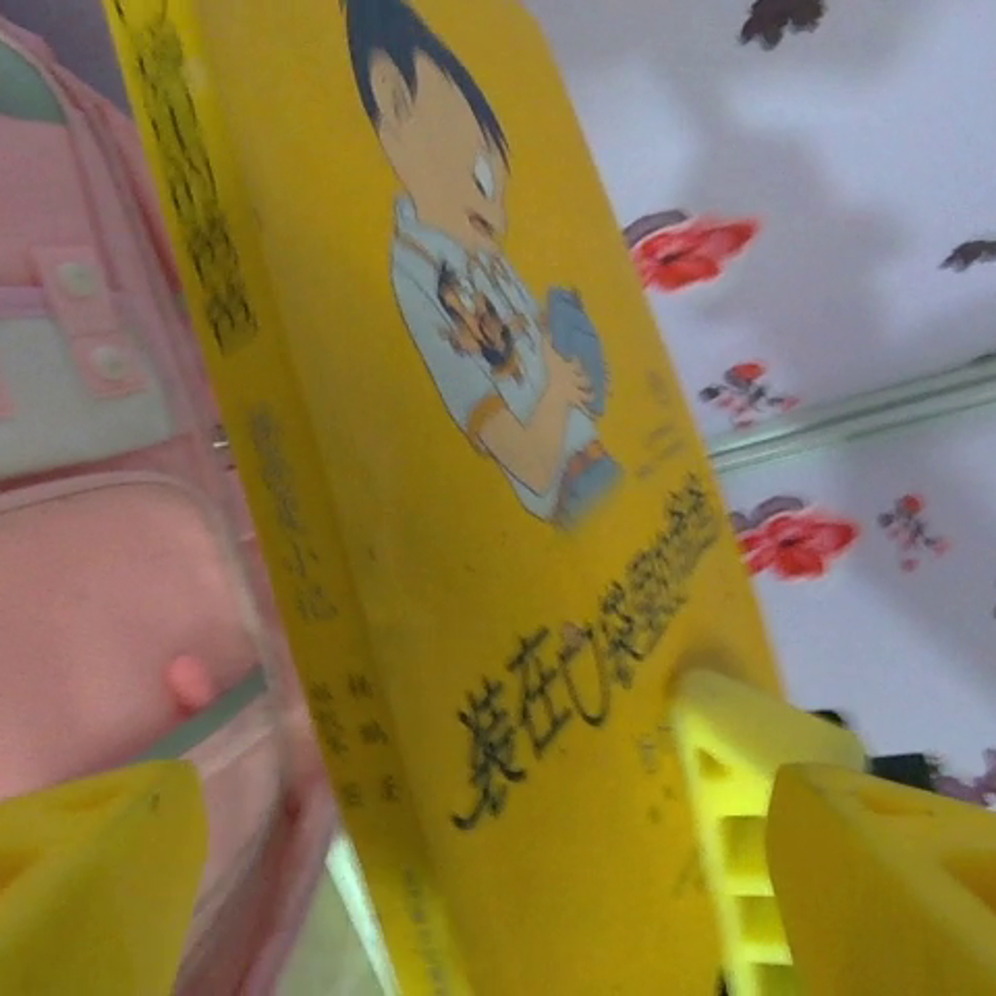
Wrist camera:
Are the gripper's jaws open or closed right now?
The gripper is open, with its yellow fingers spread apart.
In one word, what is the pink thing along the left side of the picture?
Bag
Along the gripper's pointing direction, would the yellow book at (434, 416) lie beyond a 2 centimeters advance? Answer yes or no.
Yes
sideways + vertical offset from gripper axis to the yellow book at (434, 416)
Shift it 0.7 centimeters to the left and 2.7 centimeters up.
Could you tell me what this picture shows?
A yellow book with a cartoon boy and Chinese writing on its cover stands between a pink bag and a pale surface with red flowers, with yellow gripper fingers at the bottom.
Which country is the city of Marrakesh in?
Marrakesh is in Morocco.
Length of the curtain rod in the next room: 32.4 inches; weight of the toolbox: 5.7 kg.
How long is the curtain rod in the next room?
The curtain rod is 32.4 inches long.
